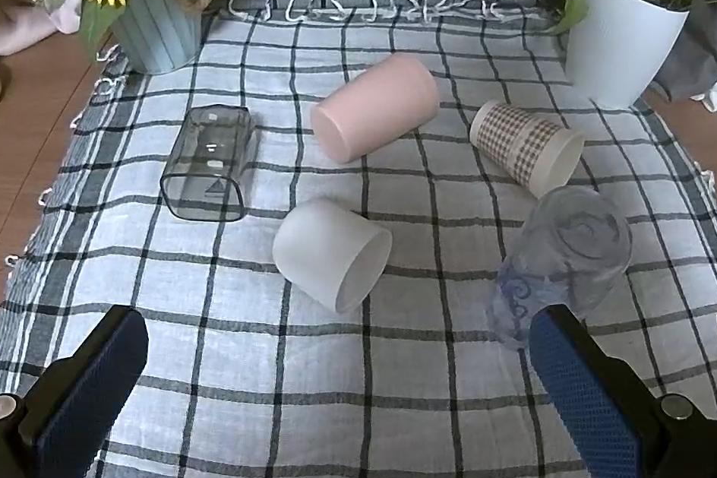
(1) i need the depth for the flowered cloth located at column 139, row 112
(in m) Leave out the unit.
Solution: Can't see any flowered cloth.
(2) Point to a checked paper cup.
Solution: column 526, row 147
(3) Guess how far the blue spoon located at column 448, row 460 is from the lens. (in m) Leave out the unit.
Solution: Not visible.
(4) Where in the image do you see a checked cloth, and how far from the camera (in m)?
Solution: column 344, row 390, 0.296 m
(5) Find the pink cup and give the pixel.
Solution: column 374, row 119
